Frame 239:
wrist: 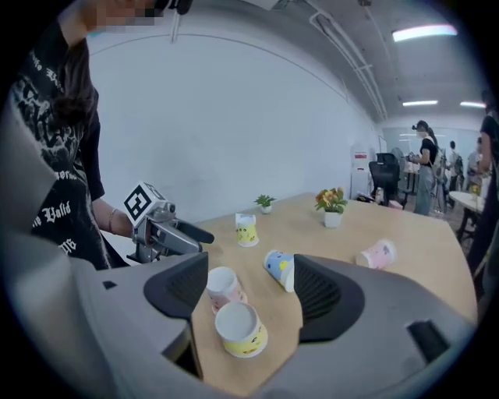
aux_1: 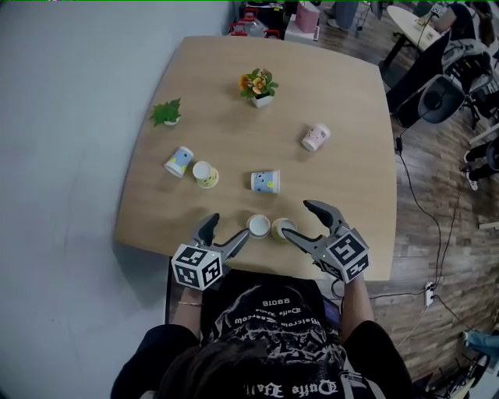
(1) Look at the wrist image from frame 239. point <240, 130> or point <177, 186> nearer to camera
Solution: point <177, 186>
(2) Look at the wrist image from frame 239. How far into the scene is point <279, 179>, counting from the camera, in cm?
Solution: 89.1
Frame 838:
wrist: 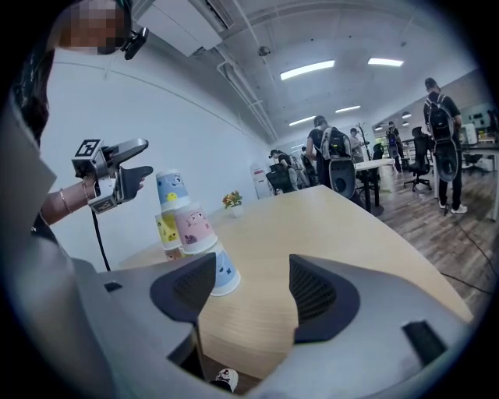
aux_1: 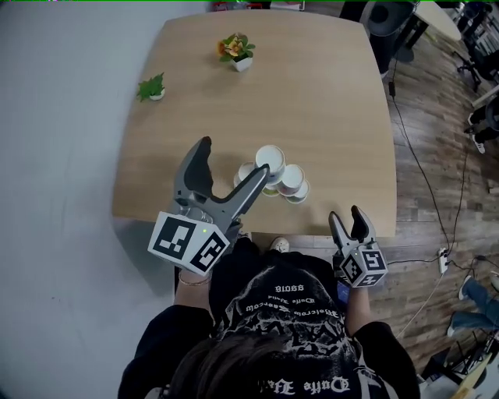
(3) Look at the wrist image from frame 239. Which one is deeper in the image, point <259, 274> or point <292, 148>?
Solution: point <292, 148>
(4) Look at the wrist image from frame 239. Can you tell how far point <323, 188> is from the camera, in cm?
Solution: 120.2
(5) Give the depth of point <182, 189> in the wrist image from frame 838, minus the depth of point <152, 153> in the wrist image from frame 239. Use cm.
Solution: -26.9
